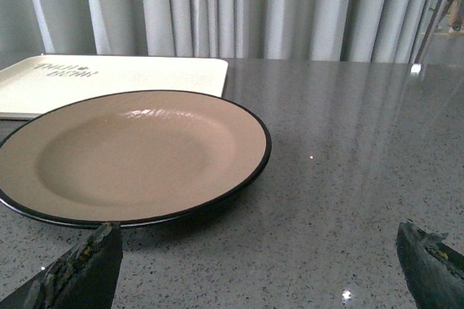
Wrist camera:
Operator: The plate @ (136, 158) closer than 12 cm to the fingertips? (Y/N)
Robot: N
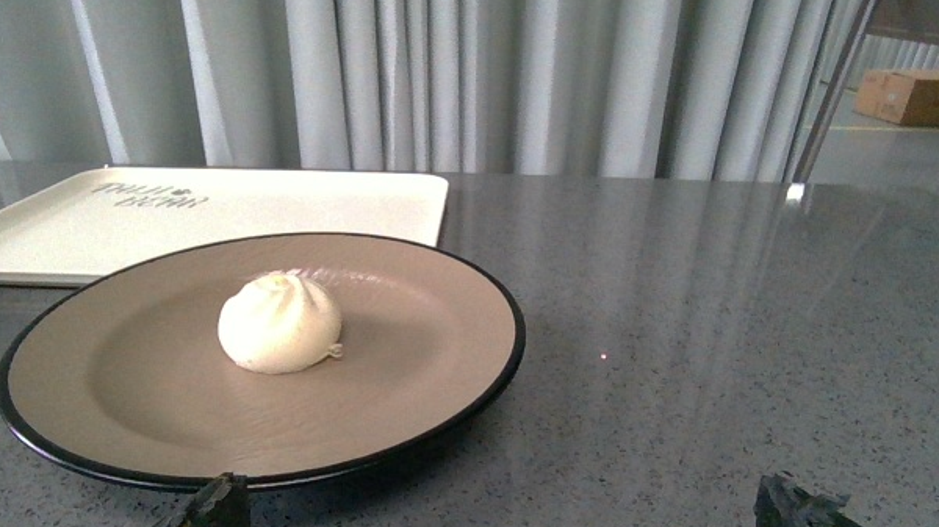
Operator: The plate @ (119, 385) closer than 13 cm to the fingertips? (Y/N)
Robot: N
